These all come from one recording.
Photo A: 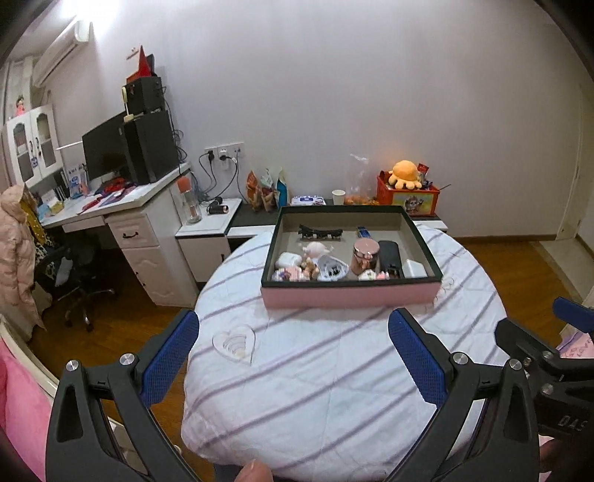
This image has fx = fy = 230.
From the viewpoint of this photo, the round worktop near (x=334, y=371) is 9.5 inches away.
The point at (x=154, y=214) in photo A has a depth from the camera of 35.4 inches.
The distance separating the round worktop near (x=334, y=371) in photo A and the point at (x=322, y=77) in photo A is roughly 47.1 inches.
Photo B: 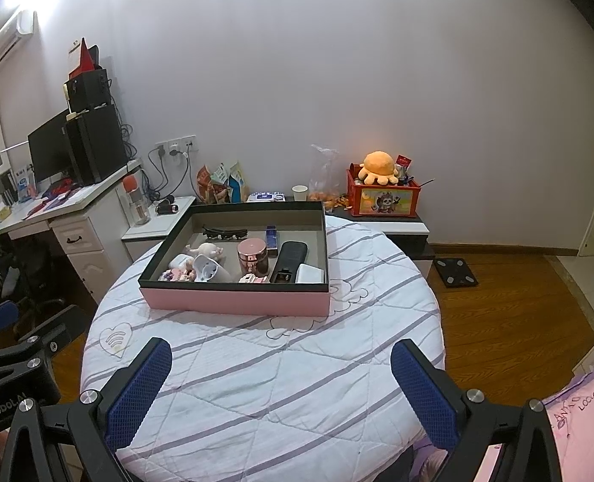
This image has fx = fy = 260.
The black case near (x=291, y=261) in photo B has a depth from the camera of 15.8 inches.
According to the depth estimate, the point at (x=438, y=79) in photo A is 31.8 inches from the camera.
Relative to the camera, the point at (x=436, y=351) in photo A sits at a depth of 2.5 inches.
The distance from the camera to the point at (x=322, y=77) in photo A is 35.9 inches.
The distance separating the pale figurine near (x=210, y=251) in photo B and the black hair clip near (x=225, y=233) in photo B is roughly 3.2 inches.
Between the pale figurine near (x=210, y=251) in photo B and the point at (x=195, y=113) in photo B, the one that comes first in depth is the pale figurine near (x=210, y=251) in photo B.
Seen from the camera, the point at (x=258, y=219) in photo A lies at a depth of 45.9 inches.
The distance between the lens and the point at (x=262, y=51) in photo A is 33.0 inches.
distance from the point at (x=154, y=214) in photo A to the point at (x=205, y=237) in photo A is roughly 11.0 inches
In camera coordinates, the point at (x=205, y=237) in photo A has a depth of 41.7 inches.
